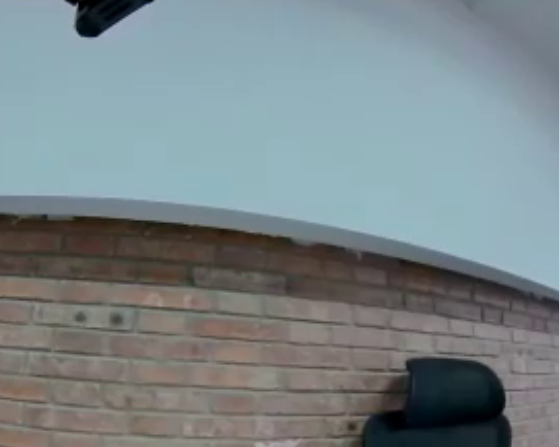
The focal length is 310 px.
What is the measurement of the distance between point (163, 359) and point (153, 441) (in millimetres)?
193

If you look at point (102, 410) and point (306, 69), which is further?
point (306, 69)

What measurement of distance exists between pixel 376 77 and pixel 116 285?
3.154 feet

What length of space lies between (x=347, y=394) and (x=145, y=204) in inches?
26.27

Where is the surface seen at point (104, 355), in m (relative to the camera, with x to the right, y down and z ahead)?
(-0.380, 0.271, 0.560)

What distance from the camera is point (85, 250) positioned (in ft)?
2.101

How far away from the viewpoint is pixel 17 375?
468 mm

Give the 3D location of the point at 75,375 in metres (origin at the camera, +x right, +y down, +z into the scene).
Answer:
(-0.440, 0.309, 0.518)

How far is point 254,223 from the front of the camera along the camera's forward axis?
70.6 centimetres

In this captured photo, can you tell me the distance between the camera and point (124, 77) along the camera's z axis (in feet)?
2.309

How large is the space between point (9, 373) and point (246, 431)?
1.893 ft

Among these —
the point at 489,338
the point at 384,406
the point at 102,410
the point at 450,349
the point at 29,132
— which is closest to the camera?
the point at 102,410

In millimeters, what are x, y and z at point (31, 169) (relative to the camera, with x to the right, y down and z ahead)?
(-494, -148, 542)

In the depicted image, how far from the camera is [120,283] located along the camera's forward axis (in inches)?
25.16

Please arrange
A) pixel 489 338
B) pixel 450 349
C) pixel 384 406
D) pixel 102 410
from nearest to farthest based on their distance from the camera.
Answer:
pixel 102 410
pixel 384 406
pixel 450 349
pixel 489 338

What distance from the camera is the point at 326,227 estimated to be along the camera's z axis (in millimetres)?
724

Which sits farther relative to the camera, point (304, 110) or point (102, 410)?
point (304, 110)

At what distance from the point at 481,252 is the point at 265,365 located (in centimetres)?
71.0

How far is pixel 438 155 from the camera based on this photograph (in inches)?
37.77

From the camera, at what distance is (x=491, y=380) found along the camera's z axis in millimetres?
732

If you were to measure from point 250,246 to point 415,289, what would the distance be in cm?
51.8

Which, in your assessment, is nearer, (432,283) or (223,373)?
(223,373)

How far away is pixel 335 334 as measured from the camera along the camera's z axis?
30.42 inches
